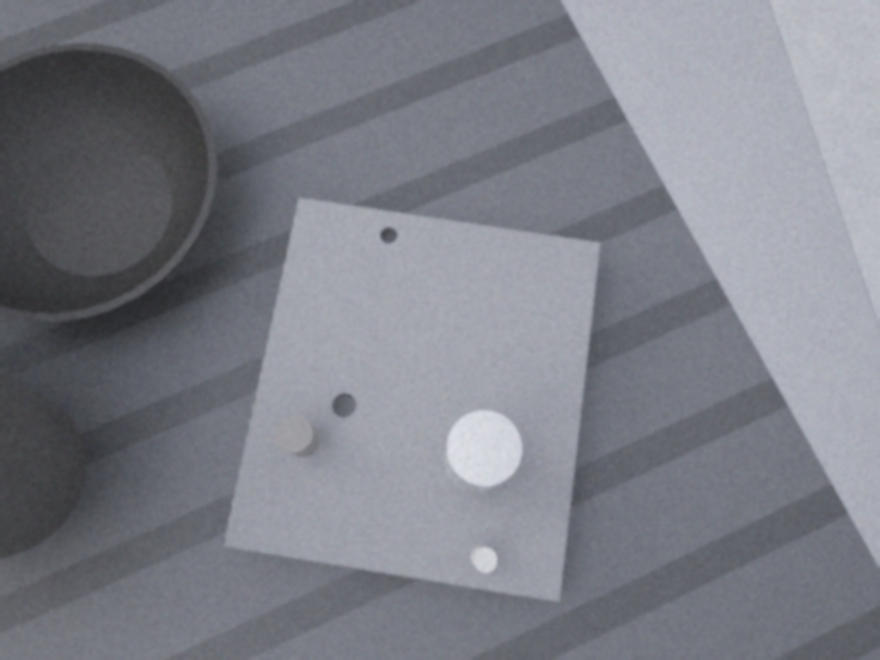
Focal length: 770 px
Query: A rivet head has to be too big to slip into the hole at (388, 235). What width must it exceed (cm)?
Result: 0.7 centimetres.
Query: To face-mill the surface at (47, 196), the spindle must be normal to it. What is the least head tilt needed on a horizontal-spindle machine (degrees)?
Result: 90 deg.
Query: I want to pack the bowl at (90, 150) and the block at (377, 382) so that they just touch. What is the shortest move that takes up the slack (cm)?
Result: 3.0 centimetres.
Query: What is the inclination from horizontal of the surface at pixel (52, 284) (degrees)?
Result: 40 deg.
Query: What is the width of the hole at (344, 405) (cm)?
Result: 0.9 centimetres.
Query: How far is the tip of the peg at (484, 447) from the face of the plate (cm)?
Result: 6.1 centimetres.
